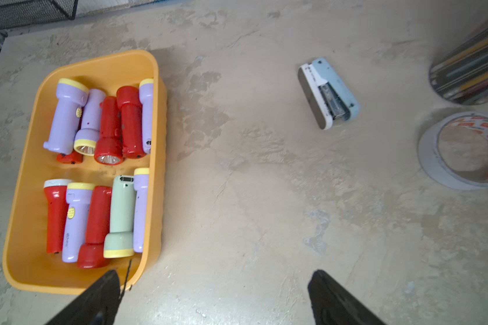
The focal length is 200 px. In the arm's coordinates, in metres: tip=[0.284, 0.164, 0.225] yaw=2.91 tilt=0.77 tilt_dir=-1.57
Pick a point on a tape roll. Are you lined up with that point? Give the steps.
Tape roll: pixel (427, 149)
Where the gripper would land if lowered vertically: (248, 251)
Gap right in the image ≈ 0.240 m
Gap up in the image ≈ 0.123 m
Image right, in the arm's axes = (cos(yaw), sin(yaw)) = (cos(2.91), sin(2.91)) = (-0.973, 0.230)
Image up, in the arm's axes = (-sin(yaw), cos(yaw)) = (-0.230, -0.973)
Move = gap right * image right + gap up * image up = 0.240 * (-0.973, 0.230) + 0.123 * (-0.230, -0.973) = (-0.262, -0.064) m
Goal = tip + move = (0.284, 0.164) + (-0.262, -0.064) = (0.022, 0.100) m
Length of the move = sqrt((-0.262)^2 + (-0.064)^2) = 0.270 m
Lined up (within 0.02 m)? 0.270 >= 0.02, so no
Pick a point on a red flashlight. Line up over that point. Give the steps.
Red flashlight: pixel (128, 92)
Where the gripper would land if lowered vertically: (248, 251)
Gap right in the image ≈ -0.201 m
Gap up in the image ≈ 0.251 m
Image right, in the arm's axes = (cos(yaw), sin(yaw)) = (cos(2.91), sin(2.91)) = (-0.973, 0.230)
Image up, in the arm's axes = (-sin(yaw), cos(yaw)) = (-0.230, -0.973)
Move = gap right * image right + gap up * image up = -0.201 * (-0.973, 0.230) + 0.251 * (-0.230, -0.973) = (0.138, -0.290) m
Goal = tip + move = (0.284, 0.164) + (0.138, -0.290) = (0.422, -0.126) m
Length of the move = sqrt(0.138^2 + (-0.290)^2) = 0.321 m
Lined up before moving (within 0.02 m)? 0.321 >= 0.02, so no
